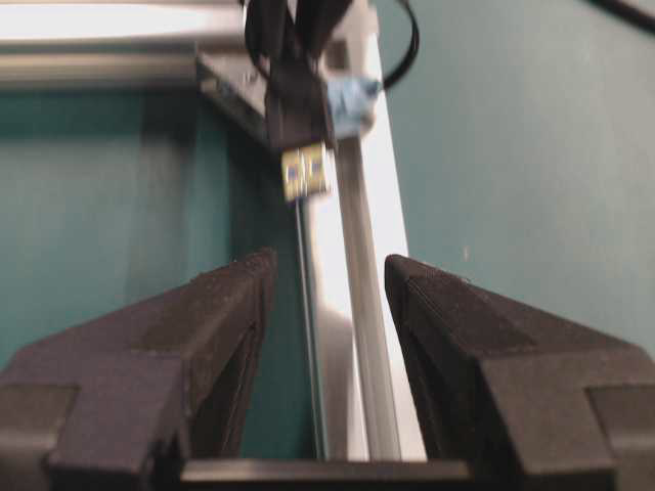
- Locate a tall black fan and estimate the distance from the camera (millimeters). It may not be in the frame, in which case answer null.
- null
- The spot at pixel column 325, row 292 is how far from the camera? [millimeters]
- 180 mm
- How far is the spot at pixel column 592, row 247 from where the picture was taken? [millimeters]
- 229 mm
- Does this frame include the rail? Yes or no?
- Yes
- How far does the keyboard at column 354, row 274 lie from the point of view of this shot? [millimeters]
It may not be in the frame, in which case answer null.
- null
